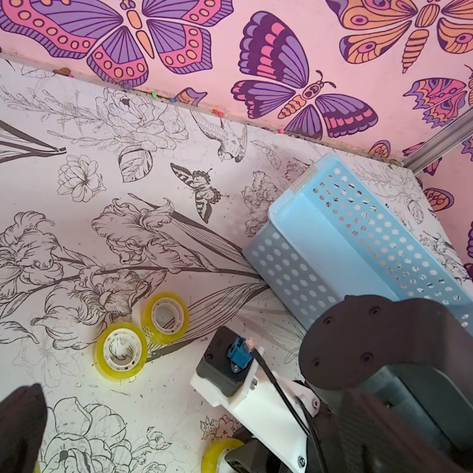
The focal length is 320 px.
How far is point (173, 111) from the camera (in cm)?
50.6
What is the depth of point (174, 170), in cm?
44.7
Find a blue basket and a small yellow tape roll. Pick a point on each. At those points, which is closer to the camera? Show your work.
Blue basket: at (332, 247), depth ≈ 49.7 cm
Small yellow tape roll: at (166, 315), depth ≈ 34.3 cm
Depths: 34.3 < 49.7
Closer to the camera: small yellow tape roll
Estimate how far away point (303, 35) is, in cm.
48.6
